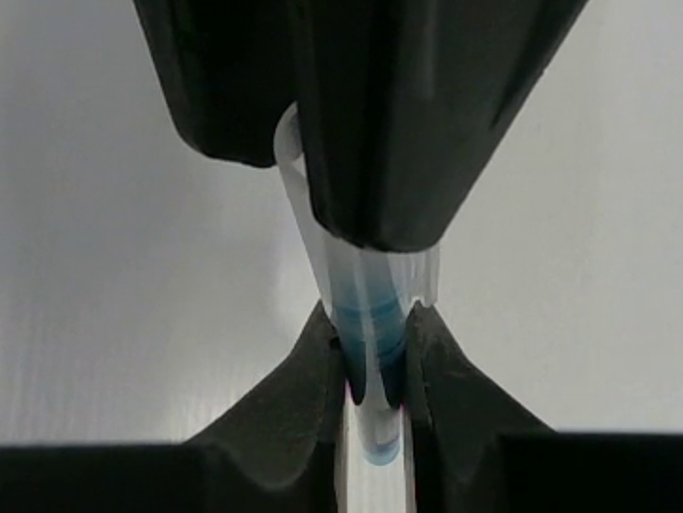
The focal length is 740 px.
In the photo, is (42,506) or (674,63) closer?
(42,506)

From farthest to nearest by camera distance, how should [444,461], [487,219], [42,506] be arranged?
[487,219]
[444,461]
[42,506]

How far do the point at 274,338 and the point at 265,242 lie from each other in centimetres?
3.5

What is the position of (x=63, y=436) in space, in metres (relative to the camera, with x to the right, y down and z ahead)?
(-0.094, 0.060, 0.260)

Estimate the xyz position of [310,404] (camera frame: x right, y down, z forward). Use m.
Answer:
(-0.004, 0.018, 0.094)

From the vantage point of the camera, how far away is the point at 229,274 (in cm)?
27.1

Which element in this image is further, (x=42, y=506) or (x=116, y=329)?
(x=116, y=329)

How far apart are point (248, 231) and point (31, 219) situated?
0.073 metres

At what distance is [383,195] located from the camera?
5.2 centimetres

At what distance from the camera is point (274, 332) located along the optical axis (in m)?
0.276

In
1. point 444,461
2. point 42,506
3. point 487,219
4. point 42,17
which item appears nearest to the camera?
point 42,506

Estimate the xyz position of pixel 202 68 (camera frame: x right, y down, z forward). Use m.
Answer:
(-0.010, -0.013, 0.052)

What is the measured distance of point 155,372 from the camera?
267mm

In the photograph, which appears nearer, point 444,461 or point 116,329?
point 444,461

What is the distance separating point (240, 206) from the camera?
0.271 m

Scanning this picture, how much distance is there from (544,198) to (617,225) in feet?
0.120

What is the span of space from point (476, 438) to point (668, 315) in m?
0.266

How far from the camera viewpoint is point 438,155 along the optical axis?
0.050m

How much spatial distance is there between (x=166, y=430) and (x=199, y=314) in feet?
0.138

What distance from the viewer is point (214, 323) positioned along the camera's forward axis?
27.0cm

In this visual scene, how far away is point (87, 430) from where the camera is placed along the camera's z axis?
262 millimetres

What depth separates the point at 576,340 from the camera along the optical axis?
30.5cm
